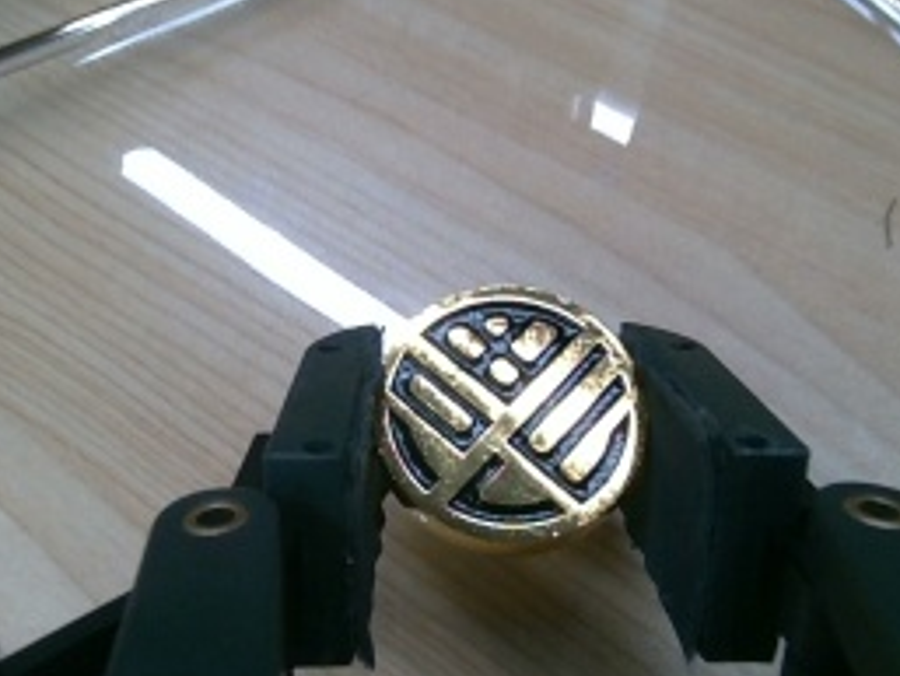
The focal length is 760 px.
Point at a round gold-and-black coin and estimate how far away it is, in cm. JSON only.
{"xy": [509, 418], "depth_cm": 7.7}
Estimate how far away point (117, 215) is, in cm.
14.7
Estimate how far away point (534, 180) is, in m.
0.14
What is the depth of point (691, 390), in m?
0.07
